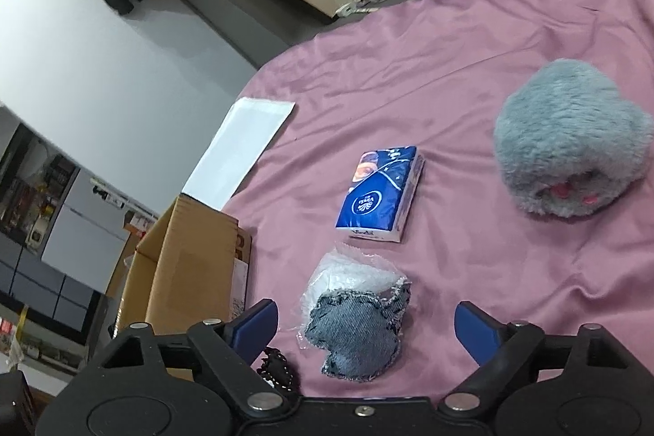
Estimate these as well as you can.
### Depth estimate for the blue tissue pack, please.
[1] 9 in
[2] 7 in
[1] 9 in

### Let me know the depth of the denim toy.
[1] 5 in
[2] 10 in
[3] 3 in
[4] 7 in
[4] 7 in

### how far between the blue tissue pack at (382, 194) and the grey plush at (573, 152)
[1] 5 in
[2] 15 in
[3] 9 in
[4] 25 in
[1] 5 in

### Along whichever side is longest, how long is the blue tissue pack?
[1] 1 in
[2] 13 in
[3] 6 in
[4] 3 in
[4] 3 in

